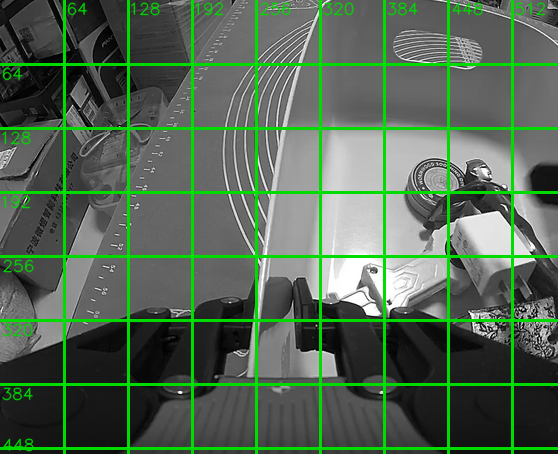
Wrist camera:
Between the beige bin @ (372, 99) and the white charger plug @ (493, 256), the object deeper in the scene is the beige bin.
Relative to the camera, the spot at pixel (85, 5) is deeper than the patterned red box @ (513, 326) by 55.6 cm.
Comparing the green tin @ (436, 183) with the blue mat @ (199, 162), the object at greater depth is the blue mat.
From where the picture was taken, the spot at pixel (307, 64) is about 16.4 cm away.
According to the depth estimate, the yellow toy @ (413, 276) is 19.0 cm from the camera.
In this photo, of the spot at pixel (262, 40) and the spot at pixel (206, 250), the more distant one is the spot at pixel (262, 40).
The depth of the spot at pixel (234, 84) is 34.5 cm.
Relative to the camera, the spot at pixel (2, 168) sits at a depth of 66.0 cm.
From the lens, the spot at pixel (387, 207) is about 24.8 cm away.
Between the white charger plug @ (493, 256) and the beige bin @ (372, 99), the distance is 18.4 cm.
